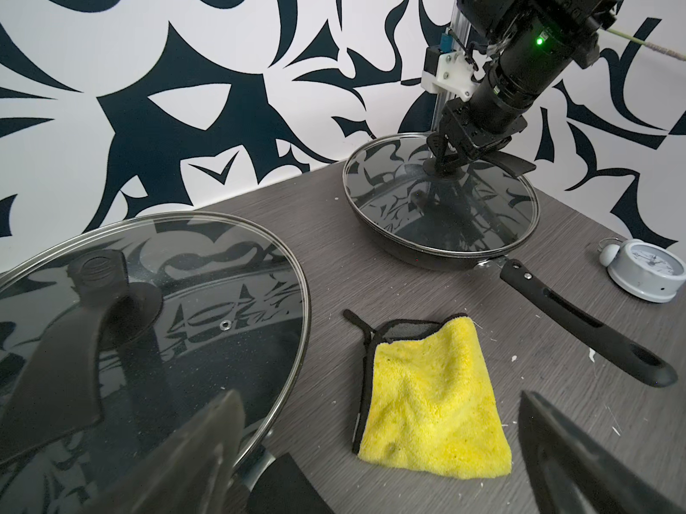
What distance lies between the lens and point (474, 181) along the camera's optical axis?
435mm

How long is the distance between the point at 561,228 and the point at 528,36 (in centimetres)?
40.0

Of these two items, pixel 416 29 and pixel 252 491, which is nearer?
pixel 252 491

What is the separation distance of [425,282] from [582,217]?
1.256ft

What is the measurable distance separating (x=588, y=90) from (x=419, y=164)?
36.9 cm

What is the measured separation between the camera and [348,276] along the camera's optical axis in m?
0.437

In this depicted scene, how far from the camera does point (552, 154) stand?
0.583 m

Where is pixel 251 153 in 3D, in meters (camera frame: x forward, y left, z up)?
(0.570, 0.173, 0.188)

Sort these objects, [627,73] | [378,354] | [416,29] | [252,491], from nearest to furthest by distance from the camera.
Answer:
[252,491] < [378,354] < [627,73] < [416,29]

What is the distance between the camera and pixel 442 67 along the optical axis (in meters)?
0.335

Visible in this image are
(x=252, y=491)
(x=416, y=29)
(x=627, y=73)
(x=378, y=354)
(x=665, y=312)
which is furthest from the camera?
(x=416, y=29)

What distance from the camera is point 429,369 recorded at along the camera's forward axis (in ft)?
1.024

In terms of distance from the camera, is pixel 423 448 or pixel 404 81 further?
pixel 404 81

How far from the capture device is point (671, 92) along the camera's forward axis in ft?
1.306

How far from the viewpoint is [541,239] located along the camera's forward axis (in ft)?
1.601

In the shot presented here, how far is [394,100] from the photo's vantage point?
0.686 m

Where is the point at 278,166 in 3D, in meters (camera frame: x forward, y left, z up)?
(0.616, 0.130, 0.179)

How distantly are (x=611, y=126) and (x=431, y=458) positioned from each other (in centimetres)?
62.6

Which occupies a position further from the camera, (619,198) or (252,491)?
(619,198)

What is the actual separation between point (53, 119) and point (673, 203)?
963 mm

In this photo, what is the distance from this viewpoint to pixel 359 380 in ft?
1.101

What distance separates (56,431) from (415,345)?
0.295 meters

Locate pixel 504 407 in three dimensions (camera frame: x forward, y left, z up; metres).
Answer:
(0.310, -0.183, -0.159)
